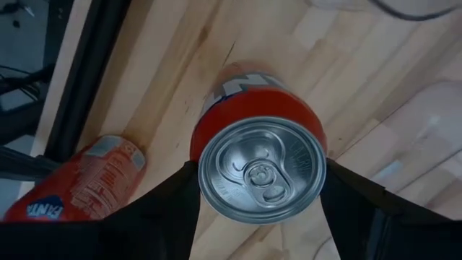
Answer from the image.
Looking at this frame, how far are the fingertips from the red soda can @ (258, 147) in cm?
1.8 cm

